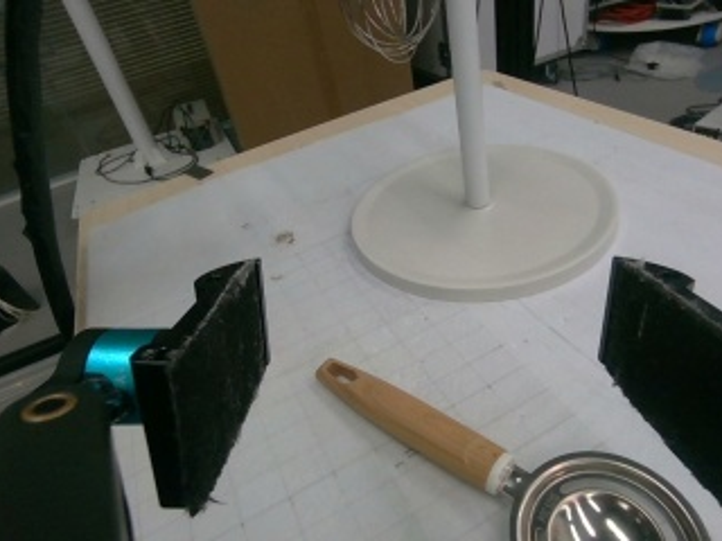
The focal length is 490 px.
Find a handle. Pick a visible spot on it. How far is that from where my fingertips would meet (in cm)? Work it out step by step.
Where the fingertips would meet: at (422, 307), depth ~ 11.2 cm
Handle: at (459, 449), depth ~ 22.0 cm
Ahead = object depth - fingertip depth = 22.0 - 11.2 = 10.8 cm
Right of the fingertips ~ 2.5 cm
Down from the fingertips ~ 7.2 cm
Total distance = sqrt(ahead**2 + right**2 + down**2) = sqrt(10.8**2 + 2.5**2 + 7.2**2) = 13.2 cm
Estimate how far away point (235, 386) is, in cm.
8.7
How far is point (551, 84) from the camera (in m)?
2.311
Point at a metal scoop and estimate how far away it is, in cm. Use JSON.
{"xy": [592, 497], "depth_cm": 20.2}
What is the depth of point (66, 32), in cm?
247.5
